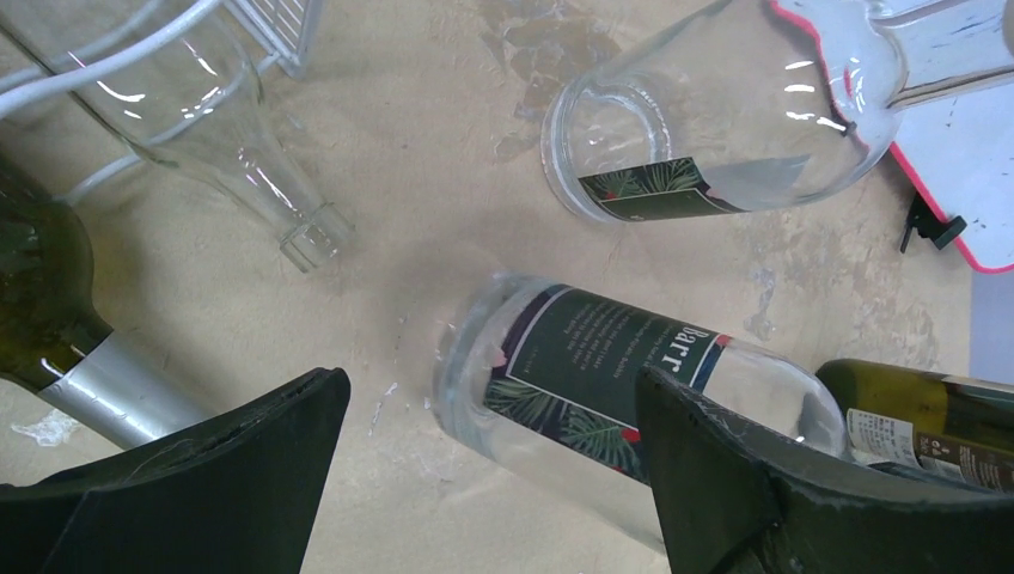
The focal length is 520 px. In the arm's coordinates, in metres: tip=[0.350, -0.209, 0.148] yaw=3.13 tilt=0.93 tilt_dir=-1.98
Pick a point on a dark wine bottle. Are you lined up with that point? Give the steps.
Dark wine bottle: pixel (930, 419)
Spot straight below the gripper: (378, 338)
Offset right in the image ≈ 0.360 m
Offset up in the image ≈ -0.062 m
Image right, in the arm's axes = (cos(yaw), sin(yaw)) = (cos(3.13), sin(3.13)) = (-1.000, 0.012)
Image up, in the arm's axes = (-sin(yaw), cos(yaw)) = (-0.012, -1.000)
Move = offset right × image right + offset up × image up = 0.360 × (-1.000, 0.012) + (-0.062) × (-0.012, -1.000) = (-0.359, 0.066) m
New position = tip + move = (0.350, -0.209) + (-0.359, 0.066) = (-0.009, -0.143) m
Distance to move = √((-0.359)² + 0.066²) = 0.365 m
Lined up (within 0.02 m)? 0.365 ≥ 0.02, so no
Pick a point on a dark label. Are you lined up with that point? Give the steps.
Dark label: pixel (582, 341)
Spot straight below the gripper: (378, 338)
Offset right in the image ≈ 0.065 m
Offset up in the image ≈ 0.004 m
Image right, in the arm's axes = (cos(yaw), sin(yaw)) = (cos(3.13), sin(3.13)) = (-1.000, 0.012)
Image up, in the arm's axes = (-sin(yaw), cos(yaw)) = (-0.012, -1.000)
Move = offset right × image right + offset up × image up = 0.065 × (-1.000, 0.012) + 0.004 × (-0.012, -1.000) = (-0.065, -0.003) m
New position = tip + move = (0.350, -0.209) + (-0.065, -0.003) = (0.285, -0.212) m
Distance to move = √((-0.065)² + (-0.003)²) = 0.065 m
Lined up (within 0.02 m)? 0.065 ≥ 0.02, so no
